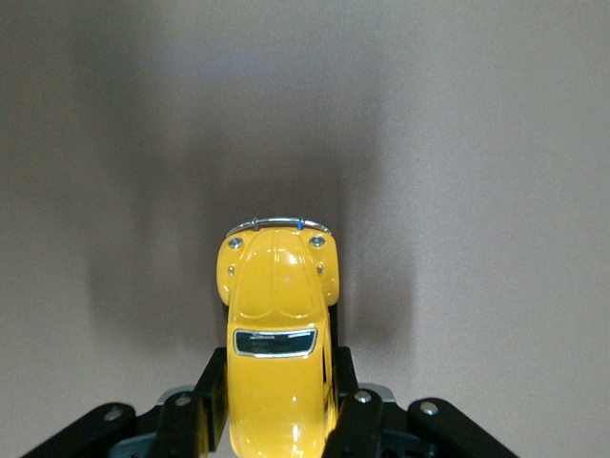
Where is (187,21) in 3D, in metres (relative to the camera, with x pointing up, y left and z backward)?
(0.083, 0.047, -0.144)

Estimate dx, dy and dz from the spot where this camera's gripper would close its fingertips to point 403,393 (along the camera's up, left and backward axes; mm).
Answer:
(-13, -54, 0)

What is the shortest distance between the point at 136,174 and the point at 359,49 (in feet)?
0.341

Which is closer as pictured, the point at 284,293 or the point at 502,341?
the point at 284,293

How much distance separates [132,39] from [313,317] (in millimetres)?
129

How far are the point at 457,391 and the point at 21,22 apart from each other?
23.8 cm

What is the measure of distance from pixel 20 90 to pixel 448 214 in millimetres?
182

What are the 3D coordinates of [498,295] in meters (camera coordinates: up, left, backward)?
(-0.028, -0.082, -0.157)

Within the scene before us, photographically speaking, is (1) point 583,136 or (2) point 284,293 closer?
(2) point 284,293

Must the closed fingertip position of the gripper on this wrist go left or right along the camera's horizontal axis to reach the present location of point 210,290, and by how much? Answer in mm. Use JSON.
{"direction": "left", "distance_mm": 31}

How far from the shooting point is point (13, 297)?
0.159 metres

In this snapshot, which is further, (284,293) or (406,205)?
(406,205)

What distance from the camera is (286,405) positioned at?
4.76 inches

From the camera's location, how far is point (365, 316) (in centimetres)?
16.0

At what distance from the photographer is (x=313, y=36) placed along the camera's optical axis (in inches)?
5.70

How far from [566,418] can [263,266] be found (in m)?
0.154

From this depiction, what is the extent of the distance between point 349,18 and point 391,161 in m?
0.058

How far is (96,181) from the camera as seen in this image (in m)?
0.153

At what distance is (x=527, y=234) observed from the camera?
0.154 m

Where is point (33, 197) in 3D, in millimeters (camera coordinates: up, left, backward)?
(14, 115, -154)

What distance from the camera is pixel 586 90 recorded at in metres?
0.146

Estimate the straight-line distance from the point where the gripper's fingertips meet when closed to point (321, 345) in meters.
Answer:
0.046

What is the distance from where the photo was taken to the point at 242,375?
122 millimetres

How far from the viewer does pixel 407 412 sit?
112mm

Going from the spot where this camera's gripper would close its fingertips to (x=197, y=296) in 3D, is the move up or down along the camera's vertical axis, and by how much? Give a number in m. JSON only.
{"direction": "up", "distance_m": 0.031}
